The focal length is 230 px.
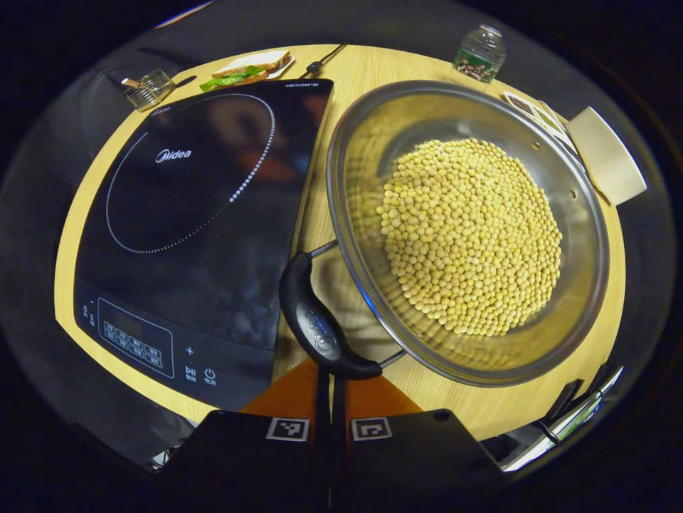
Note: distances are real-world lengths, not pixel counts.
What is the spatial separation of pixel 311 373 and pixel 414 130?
220 mm

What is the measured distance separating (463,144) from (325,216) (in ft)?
0.53

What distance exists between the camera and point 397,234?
0.516ft

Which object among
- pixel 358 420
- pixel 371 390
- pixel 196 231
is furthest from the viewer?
pixel 196 231

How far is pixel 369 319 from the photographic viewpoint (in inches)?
6.02

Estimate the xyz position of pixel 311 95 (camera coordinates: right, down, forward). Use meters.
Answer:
(-0.024, -0.163, 0.151)

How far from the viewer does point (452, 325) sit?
14.6 cm

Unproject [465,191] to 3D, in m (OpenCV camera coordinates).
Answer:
(0.105, -0.062, 0.161)

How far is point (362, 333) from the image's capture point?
151 millimetres

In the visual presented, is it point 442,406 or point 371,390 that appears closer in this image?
point 371,390

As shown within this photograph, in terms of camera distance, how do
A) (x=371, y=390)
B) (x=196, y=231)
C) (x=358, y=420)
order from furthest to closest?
(x=196, y=231)
(x=371, y=390)
(x=358, y=420)

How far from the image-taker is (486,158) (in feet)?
0.55

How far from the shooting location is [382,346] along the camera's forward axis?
0.15 metres

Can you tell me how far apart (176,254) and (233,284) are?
5.2 centimetres

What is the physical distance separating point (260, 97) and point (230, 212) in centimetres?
13.6

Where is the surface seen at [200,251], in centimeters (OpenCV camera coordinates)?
(-9.2, -0.4, 12.7)

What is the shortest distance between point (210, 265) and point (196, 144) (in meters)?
0.12

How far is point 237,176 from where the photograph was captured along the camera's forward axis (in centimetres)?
13.7

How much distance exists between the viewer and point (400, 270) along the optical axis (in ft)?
0.51

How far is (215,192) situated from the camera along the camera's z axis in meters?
0.14

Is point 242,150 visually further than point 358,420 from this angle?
Yes

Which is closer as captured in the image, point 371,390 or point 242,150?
point 371,390

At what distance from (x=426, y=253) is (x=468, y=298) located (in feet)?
0.17
